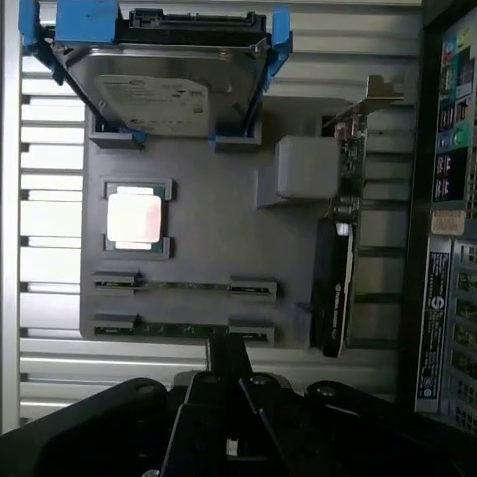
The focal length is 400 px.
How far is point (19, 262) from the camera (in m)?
0.339
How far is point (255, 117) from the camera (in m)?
0.277
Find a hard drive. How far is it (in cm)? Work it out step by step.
Pixel: (154, 72)
Edges: (43, 62), (272, 75)
Apparent span = √((272 - 43)² + (75 - 62)²) = 229 px
Actual span ≈ 11.2 cm
Depth = focal length · actual span / apparent span = 400 · 11.2 / 229 = 19.6 cm
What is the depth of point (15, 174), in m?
0.334
